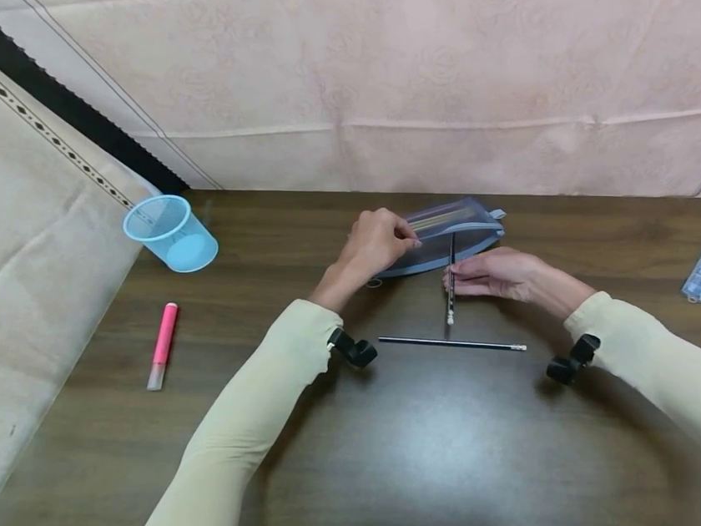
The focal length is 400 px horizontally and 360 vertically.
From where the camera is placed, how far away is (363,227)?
18.78 inches

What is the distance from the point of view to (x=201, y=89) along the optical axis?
0.507m

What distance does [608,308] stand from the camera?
36.5 cm

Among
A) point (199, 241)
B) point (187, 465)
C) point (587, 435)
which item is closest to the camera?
point (187, 465)

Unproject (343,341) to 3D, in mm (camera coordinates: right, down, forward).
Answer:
(-6, 93, 423)

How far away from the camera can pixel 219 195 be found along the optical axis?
0.749 metres

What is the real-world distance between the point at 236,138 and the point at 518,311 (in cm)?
48.2

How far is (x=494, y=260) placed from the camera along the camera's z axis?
461 mm

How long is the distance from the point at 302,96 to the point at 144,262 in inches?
15.68

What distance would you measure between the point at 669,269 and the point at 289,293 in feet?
1.798

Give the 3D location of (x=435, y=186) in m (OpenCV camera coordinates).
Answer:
(0.142, -0.142, 0.651)

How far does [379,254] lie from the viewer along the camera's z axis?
0.454 meters

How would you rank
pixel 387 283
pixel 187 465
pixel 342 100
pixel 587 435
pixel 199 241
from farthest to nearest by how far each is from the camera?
pixel 199 241 > pixel 387 283 > pixel 342 100 > pixel 587 435 > pixel 187 465

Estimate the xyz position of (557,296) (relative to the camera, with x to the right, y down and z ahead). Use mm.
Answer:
(229, 41, 415)

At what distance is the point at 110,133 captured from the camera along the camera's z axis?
2.016 ft

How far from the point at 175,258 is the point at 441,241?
417 millimetres

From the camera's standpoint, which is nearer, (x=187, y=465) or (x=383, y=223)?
(x=187, y=465)

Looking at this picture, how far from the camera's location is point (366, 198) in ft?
2.322

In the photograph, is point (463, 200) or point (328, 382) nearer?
point (328, 382)

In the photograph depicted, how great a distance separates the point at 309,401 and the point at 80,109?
0.516 meters

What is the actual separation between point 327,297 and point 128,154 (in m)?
0.442

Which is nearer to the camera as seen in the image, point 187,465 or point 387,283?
point 187,465

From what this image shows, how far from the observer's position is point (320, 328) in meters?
0.410
